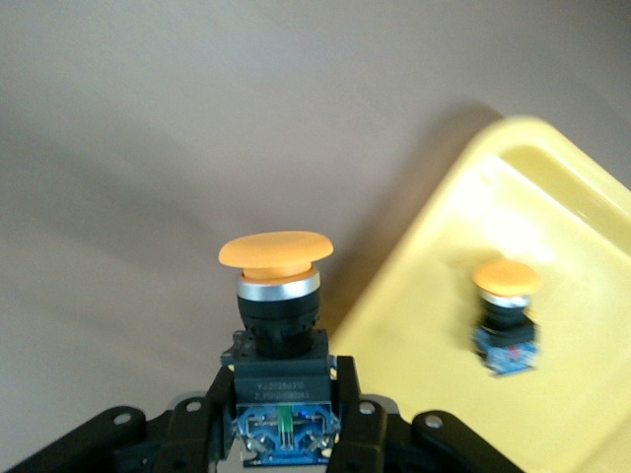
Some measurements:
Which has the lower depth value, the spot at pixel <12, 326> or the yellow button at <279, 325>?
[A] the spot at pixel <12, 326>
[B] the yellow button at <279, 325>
[B] the yellow button at <279, 325>
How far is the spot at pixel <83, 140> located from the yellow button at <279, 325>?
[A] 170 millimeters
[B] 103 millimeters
[A] 170 millimeters
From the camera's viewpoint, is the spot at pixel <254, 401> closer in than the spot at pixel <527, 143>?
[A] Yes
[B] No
[A] Yes
